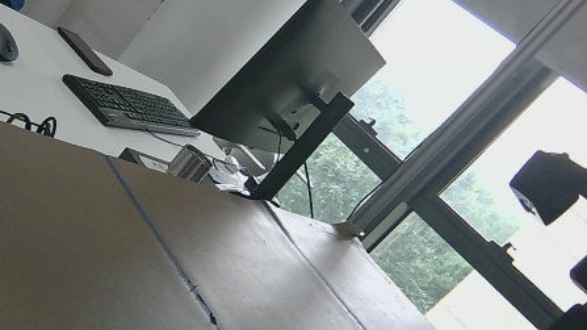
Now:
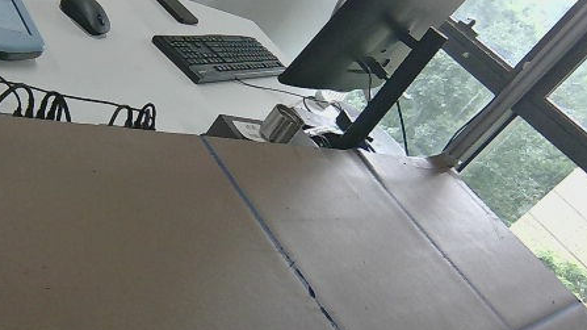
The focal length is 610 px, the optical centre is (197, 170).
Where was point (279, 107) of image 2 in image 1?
[189, 147]
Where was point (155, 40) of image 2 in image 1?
[66, 78]
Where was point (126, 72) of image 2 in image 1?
[30, 99]
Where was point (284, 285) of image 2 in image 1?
[182, 307]
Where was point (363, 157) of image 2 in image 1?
[270, 209]
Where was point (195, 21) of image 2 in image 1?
[109, 73]
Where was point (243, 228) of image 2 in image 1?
[142, 244]
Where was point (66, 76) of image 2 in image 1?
out of view
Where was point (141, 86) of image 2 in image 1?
[45, 114]
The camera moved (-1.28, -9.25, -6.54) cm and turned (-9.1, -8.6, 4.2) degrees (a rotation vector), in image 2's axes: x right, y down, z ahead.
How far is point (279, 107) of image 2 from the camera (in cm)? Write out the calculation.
Match in image 1: (189, 147)
Lens distortion: small
Corrected for the turn = (189, 147) rotated by (9.1, 8.6, -4.2) degrees = (277, 45)
Parallax in y = 45 − 107 = -62 px
Pixels from centre = 45 − 170 = -125 px
Depth = (focal length × move down − pixels from centre × move ahead) ÷ parallax = (610 × (-9.25) − (-125) × (-6.54)) ÷ (-62) = (-5642.5 − 817.5) ÷ (-62) = -6460 ÷ (-62) = 104.2 cm
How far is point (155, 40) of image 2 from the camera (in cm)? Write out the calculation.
Match in image 1: (66, 78)
Lens distortion: small
Corrected for the turn = (66, 78) rotated by (9.1, 8.6, -4.2) degrees = (147, -14)
Parallax in y = -14 − 40 = -54 px
Pixels from centre = -14 − 170 = -184 px
Depth = (focal length × move down − pixels from centre × move ahead) ÷ parallax = (610 × (-9.25) − (-184) × (-6.54)) ÷ (-54) = (-5642.5 − 1203.36) ÷ (-54) = -6845.86 ÷ (-54) = 126.8 cm
